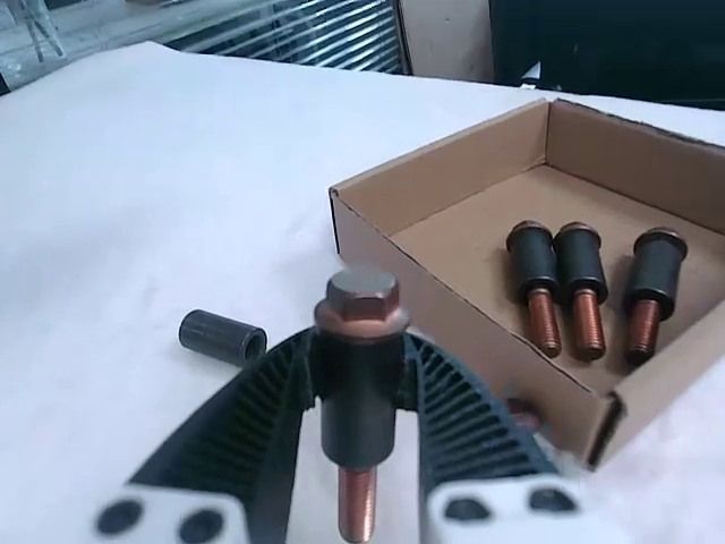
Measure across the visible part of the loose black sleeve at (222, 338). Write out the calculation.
Real size ≈ 1.8 cm
Edge pixels: (216, 358), (229, 318)
Size in the image = √((229 - 216)² + (358 - 318)²) = 42 px
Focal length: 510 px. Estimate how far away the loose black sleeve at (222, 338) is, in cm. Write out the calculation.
Depth = focal length · real size / size in the image = 510 · 1.8 / 42 = 21.9 cm
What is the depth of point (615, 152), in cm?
28.8
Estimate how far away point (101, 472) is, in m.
0.188
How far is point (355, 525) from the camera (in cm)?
13.3
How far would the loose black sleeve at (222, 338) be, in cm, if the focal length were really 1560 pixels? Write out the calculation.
Depth = focal length · real size / size in the image = 1560 · 1.8 / 42 = 66.9 cm
